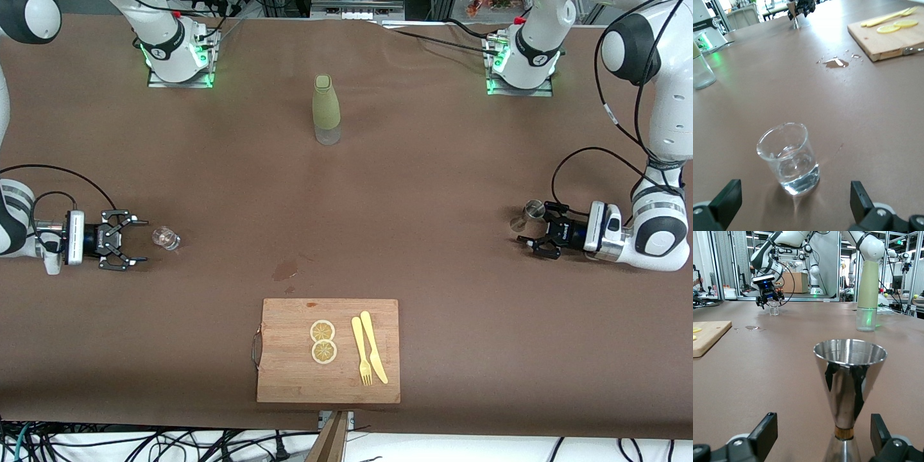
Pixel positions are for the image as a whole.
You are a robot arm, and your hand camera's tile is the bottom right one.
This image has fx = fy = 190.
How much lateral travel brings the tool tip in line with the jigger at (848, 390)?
18 millimetres to the right
